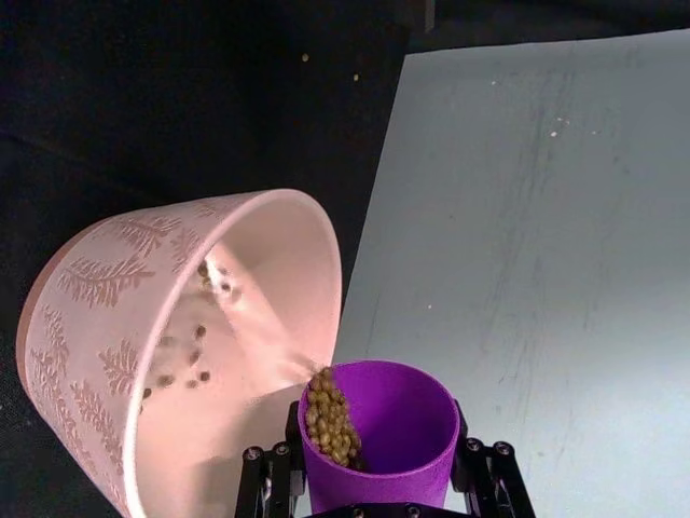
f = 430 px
Query: Where along the depth axis is the spot at (498, 316), counting from the camera? (Unit: cm)
Result: 68.6
Query: Estimate how far from the lens the spot at (520, 412) is. (Unit: cm)
Result: 65.0
Query: In this picture, how far from the camera is the spot at (251, 344)? (Unit: cm)
Result: 22.9
Query: What distance is the spot at (335, 352) from the camera at? (Unit: cm)
Result: 76.8
